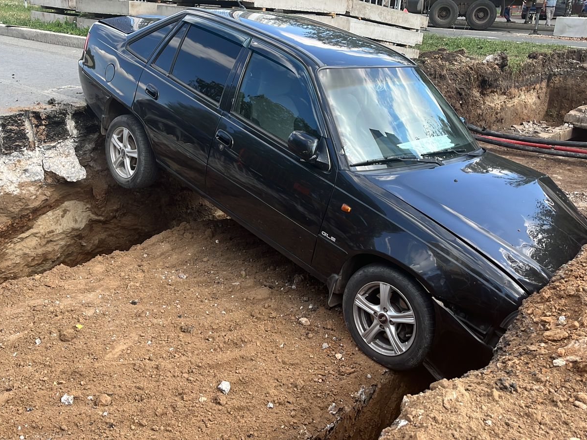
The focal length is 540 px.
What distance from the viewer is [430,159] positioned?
4129mm

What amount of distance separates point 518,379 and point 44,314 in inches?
138

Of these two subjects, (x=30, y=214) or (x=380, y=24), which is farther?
(x=380, y=24)

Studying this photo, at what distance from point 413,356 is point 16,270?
174 inches

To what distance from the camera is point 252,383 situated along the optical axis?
365 centimetres

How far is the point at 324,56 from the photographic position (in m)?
4.21

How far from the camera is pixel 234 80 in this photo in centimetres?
444

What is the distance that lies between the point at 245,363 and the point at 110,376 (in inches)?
36.3

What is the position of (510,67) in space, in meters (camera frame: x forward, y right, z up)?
(10.73, 4.16, 2.93)

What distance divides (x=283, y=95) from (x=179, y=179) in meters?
1.38

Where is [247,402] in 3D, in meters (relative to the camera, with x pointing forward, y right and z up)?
(3.49, -0.30, -1.18)

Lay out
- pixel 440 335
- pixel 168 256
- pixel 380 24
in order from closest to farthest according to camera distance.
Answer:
1. pixel 440 335
2. pixel 168 256
3. pixel 380 24

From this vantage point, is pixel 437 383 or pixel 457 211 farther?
pixel 457 211

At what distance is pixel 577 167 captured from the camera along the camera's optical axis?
26.1 feet

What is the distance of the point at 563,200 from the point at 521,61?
798cm

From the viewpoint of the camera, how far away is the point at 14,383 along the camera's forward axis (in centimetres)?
362

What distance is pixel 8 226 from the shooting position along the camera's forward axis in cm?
549

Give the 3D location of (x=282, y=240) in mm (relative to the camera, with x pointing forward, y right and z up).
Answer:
(4225, -88, -157)

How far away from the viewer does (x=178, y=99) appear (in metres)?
4.73

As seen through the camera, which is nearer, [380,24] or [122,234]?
[122,234]

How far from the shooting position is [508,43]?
45.7ft

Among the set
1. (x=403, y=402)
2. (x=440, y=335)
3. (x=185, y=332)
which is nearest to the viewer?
(x=403, y=402)

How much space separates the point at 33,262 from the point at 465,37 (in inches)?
535
